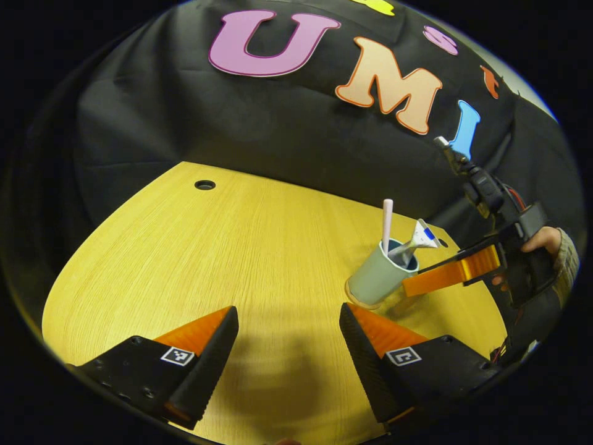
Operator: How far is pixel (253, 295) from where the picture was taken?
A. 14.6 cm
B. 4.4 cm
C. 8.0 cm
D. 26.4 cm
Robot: D. 26.4 cm
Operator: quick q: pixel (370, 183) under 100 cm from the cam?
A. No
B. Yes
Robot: B. Yes
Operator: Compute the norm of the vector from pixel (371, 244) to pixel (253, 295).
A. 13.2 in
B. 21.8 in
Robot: A. 13.2 in
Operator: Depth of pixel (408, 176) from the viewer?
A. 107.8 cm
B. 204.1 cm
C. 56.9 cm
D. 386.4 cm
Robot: C. 56.9 cm
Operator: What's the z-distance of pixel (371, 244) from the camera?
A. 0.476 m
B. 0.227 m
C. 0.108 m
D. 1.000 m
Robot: A. 0.476 m
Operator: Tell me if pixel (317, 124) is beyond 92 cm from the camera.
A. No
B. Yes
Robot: A. No
